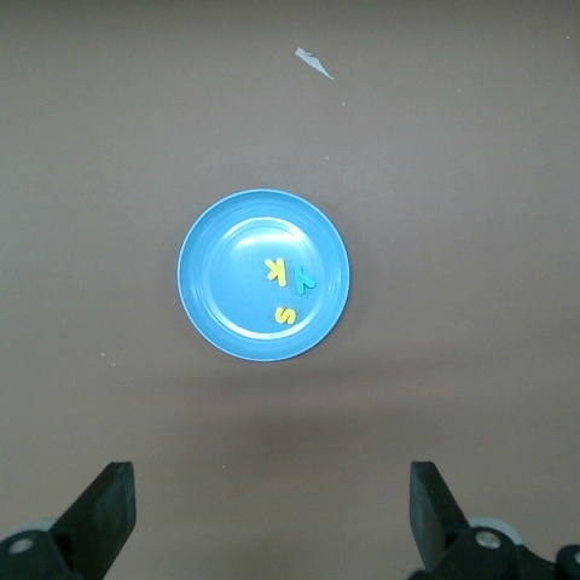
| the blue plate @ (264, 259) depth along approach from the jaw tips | 15.5 inches. |
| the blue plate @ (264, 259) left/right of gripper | Left. |
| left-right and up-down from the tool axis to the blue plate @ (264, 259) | 1.4 inches left, 2.8 inches up. |
